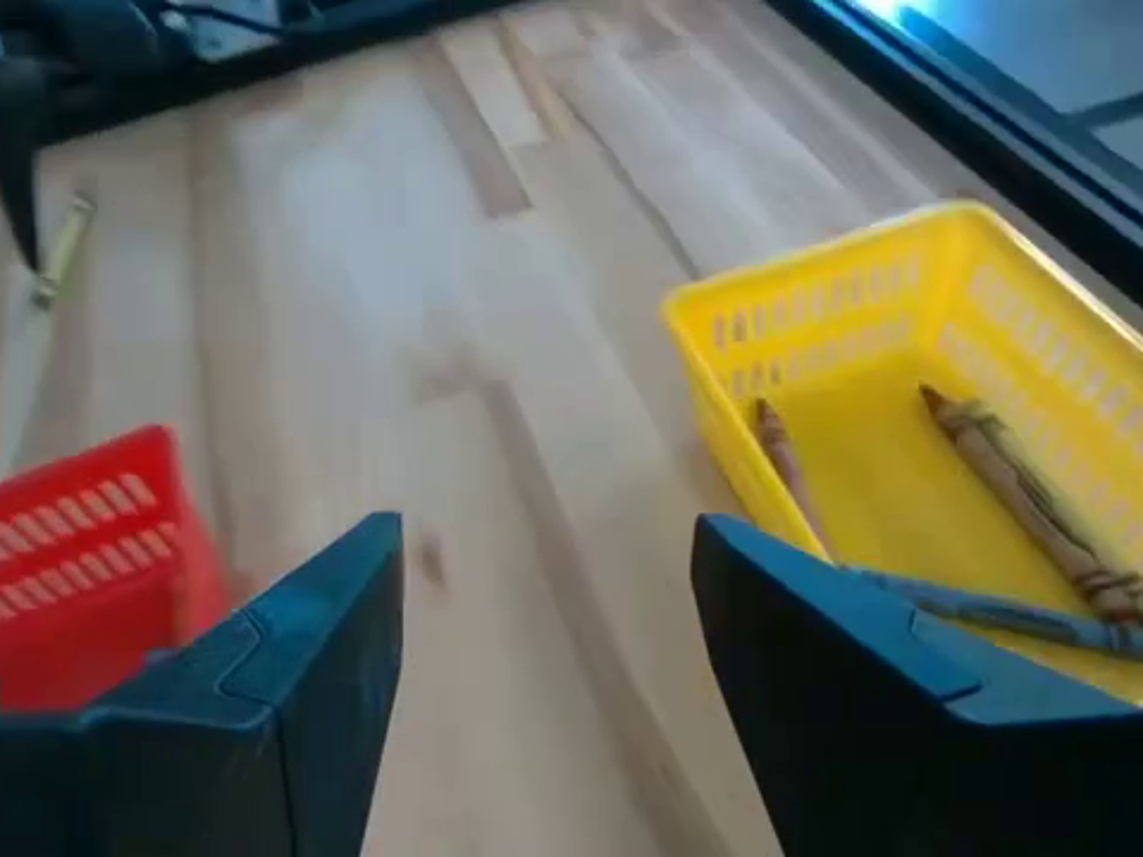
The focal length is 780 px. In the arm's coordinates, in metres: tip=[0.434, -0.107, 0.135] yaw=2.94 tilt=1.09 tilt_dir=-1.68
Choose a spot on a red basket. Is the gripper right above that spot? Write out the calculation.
Red basket: at (17, 590)
Going straight down, the gripper lands at: (615, 822)
Offset right in the image: about -0.191 m
Offset up in the image: about 0.072 m
Image right, in the arm's axes = (cos(yaw), sin(yaw)) = (cos(2.94), sin(2.94)) = (-0.980, 0.200)
Image up, in the arm's axes = (-sin(yaw), cos(yaw)) = (-0.200, -0.980)
Move = offset right * image right + offset up * image up = -0.191 * (-0.980, 0.200) + 0.072 * (-0.200, -0.980) = (0.173, -0.109) m
Goal = tip + move = (0.434, -0.107) + (0.173, -0.109) = (0.607, -0.216) m
Length of the move = sqrt(0.173^2 + (-0.109)^2) = 0.204 m
Lined up (within 0.02 m)? 0.204 >= 0.02, so no
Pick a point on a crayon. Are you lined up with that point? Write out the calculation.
Crayon: at (1106, 581)
Going straight down, the gripper lands at: (615, 822)
Offset right in the image: about 0.142 m
Offset up in the image: about 0.053 m
Image right, in the arm's axes = (cos(yaw), sin(yaw)) = (cos(2.94), sin(2.94)) = (-0.980, 0.200)
Image up, in the arm's axes = (-sin(yaw), cos(yaw)) = (-0.200, -0.980)
Move = offset right * image right + offset up * image up = 0.142 * (-0.980, 0.200) + 0.053 * (-0.200, -0.980) = (-0.150, -0.024) m
Goal = tip + move = (0.434, -0.107) + (-0.150, -0.024) = (0.284, -0.131) m
Length of the move = sqrt((-0.150)^2 + (-0.024)^2) = 0.152 m
Lined up (within 0.02 m)? 0.152 >= 0.02, so no
